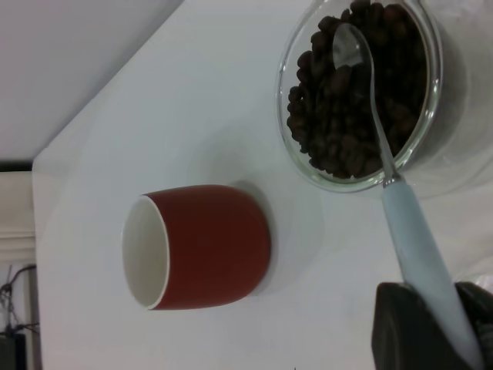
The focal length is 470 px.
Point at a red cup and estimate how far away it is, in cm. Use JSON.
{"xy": [196, 243], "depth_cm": 30.6}
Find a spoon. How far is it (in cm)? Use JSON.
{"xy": [424, 269], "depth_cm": 11.9}
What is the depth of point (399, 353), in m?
0.09
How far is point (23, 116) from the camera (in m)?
0.69
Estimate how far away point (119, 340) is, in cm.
57.5
